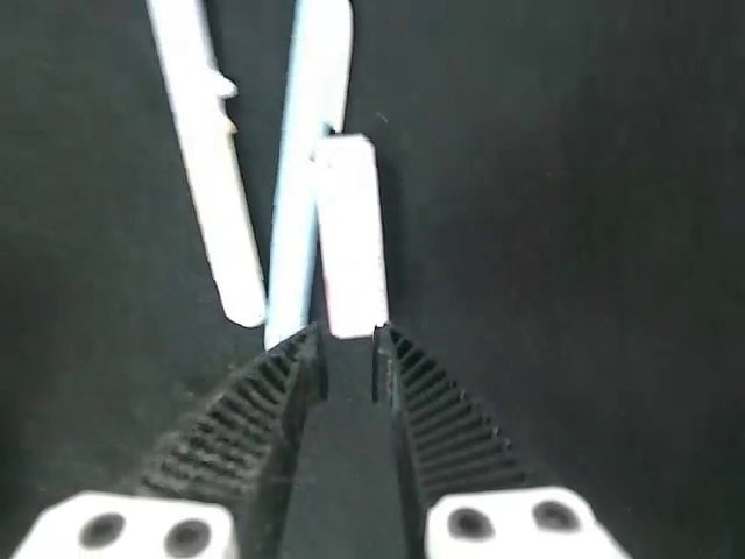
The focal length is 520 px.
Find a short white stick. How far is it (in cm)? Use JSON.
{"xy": [352, 232], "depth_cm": 15.5}
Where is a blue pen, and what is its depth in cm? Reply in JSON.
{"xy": [304, 151], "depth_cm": 16.3}
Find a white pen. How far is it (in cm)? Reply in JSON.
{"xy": [208, 175], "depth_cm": 16.5}
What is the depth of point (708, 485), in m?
0.175
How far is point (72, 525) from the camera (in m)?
0.069
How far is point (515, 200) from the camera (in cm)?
17.2
